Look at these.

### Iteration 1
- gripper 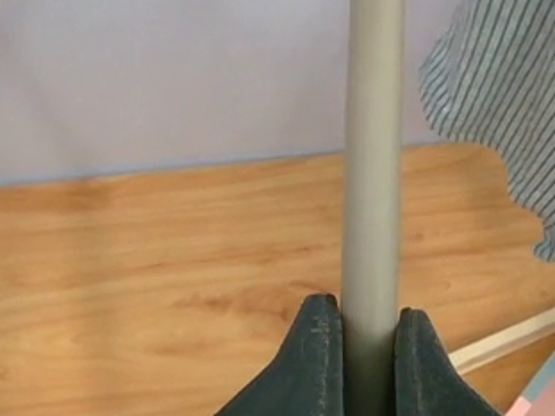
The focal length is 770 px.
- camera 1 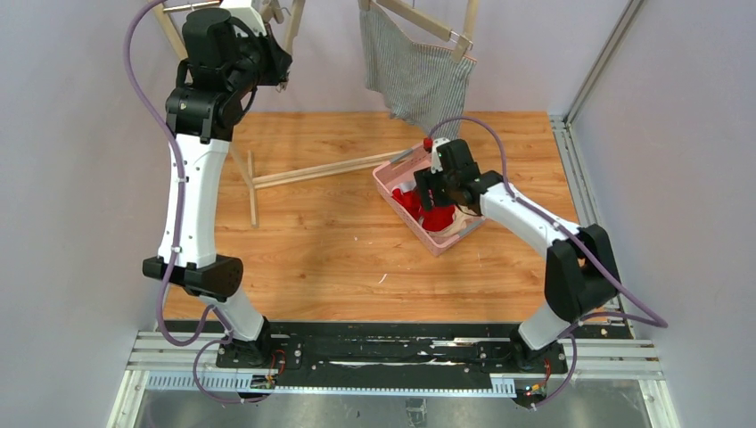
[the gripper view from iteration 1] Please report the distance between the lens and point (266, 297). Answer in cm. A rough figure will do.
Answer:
66 cm

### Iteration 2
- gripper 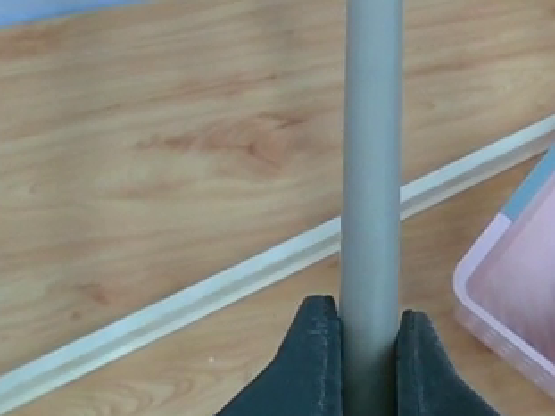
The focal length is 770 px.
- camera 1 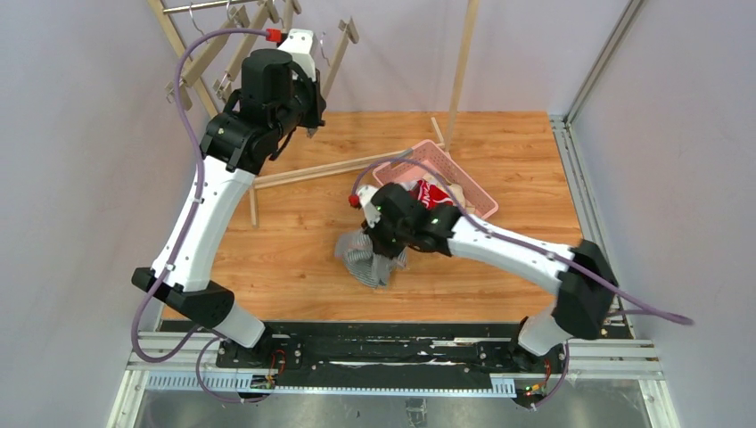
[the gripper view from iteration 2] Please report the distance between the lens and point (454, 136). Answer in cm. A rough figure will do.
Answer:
60 cm
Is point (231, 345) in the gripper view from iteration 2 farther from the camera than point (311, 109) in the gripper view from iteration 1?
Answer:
nope
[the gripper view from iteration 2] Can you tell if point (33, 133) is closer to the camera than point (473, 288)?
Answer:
nope
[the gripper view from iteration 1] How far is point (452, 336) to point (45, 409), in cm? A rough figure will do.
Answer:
33 cm
